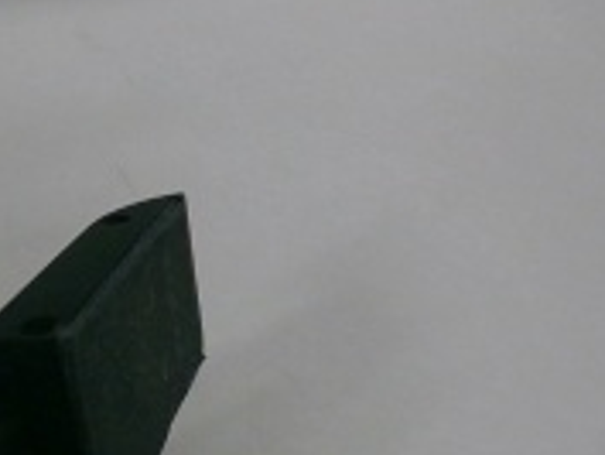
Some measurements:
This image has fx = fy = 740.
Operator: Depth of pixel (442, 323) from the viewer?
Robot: 17.6cm.
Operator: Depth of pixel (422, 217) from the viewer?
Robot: 19.6cm.
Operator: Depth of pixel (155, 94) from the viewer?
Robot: 19.1cm.
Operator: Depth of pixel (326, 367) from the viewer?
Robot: 15.9cm.
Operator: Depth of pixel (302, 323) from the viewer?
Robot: 16.4cm.
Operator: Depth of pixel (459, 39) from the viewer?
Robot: 25.3cm.
